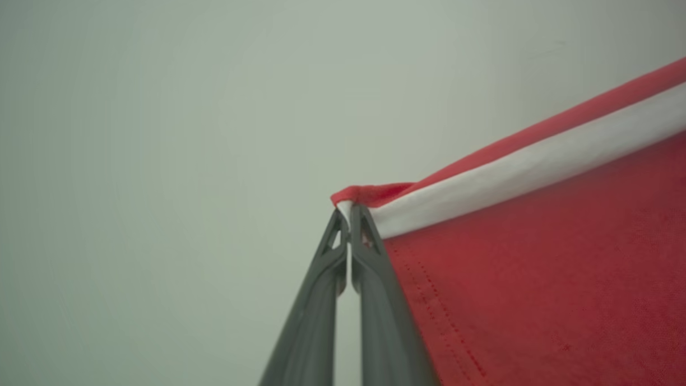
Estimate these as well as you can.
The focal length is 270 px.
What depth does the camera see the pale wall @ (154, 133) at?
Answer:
That's 44.5 cm.
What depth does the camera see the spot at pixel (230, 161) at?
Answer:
That's 45.4 cm.
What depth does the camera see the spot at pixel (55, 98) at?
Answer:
That's 42.7 cm.
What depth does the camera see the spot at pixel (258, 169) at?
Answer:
That's 45.9 cm.
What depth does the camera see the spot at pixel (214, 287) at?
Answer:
That's 42.9 cm.
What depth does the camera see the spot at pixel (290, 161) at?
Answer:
That's 46.9 cm.
